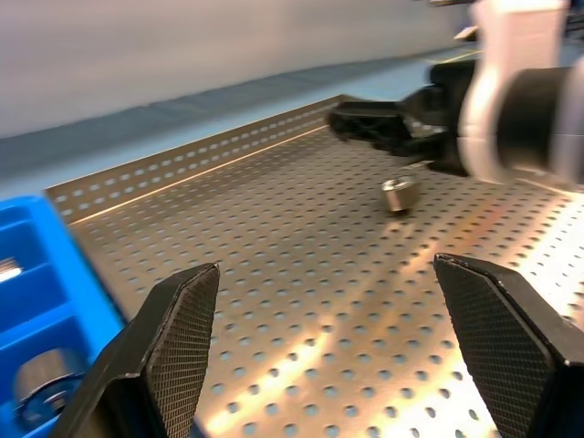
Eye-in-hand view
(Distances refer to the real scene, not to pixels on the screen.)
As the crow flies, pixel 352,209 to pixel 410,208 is 2.3 inches.
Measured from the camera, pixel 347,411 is 8.4 inches away.
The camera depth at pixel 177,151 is 17.9 inches.
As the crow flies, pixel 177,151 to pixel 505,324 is 17.3 inches.
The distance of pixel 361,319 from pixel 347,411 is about 2.5 inches.
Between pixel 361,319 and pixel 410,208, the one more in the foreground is pixel 361,319.
